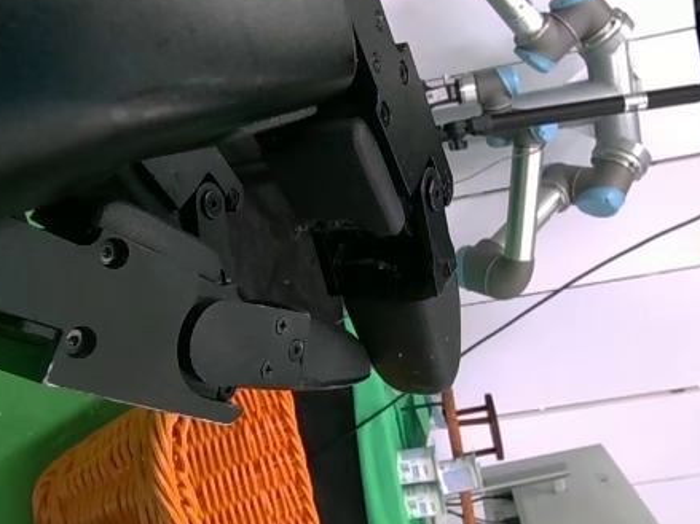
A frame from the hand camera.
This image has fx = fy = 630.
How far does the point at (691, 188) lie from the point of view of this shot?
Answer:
6.6 ft
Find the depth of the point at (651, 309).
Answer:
7.0 ft
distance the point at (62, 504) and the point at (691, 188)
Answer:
7.1 ft
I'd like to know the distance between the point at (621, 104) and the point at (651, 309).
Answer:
5.0 ft
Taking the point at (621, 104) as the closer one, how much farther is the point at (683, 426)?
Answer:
4.4 ft
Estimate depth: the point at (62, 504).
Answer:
0.9 ft
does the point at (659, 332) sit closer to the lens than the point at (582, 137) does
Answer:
No
